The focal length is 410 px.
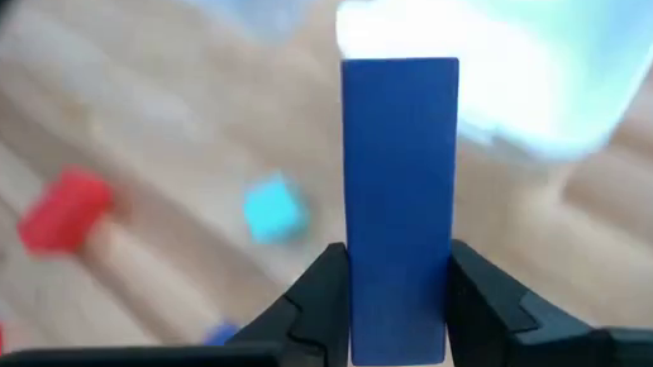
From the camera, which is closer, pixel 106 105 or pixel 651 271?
pixel 651 271

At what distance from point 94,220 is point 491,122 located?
11.80 inches

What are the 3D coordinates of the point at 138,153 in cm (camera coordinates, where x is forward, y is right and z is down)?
(33.6, -14.9, -2.4)

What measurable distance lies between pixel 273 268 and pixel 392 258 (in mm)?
195

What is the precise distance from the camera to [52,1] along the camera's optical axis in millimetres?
408

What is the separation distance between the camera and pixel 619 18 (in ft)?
0.790

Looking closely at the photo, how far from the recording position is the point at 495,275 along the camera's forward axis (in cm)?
8.1

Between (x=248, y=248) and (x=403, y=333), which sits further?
(x=248, y=248)

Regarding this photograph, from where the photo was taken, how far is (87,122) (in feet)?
1.180

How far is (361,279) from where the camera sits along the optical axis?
96mm

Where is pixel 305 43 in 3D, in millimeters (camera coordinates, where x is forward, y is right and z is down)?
(310, -15, -105)

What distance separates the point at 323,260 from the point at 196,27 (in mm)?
310

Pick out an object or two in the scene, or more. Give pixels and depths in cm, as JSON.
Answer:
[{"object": "purple bar block", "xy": [401, 189], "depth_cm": 9.1}]

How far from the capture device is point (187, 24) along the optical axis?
0.350 meters

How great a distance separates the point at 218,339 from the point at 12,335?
18.6cm

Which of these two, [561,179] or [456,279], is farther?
[561,179]

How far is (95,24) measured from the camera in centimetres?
38.3

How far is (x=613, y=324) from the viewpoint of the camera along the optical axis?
0.689ft
